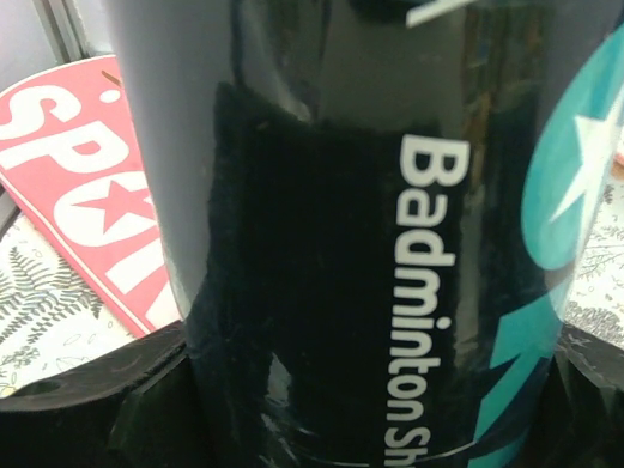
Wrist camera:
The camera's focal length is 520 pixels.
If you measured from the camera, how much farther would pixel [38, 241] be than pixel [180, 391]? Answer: ~15.0 inches
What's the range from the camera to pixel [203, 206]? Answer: ~2.6 inches
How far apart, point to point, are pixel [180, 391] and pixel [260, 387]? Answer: ~0.8 inches
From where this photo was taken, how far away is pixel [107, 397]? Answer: ~2.8 inches
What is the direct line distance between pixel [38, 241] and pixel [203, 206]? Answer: ~18.1 inches
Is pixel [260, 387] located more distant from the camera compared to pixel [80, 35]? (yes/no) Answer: no
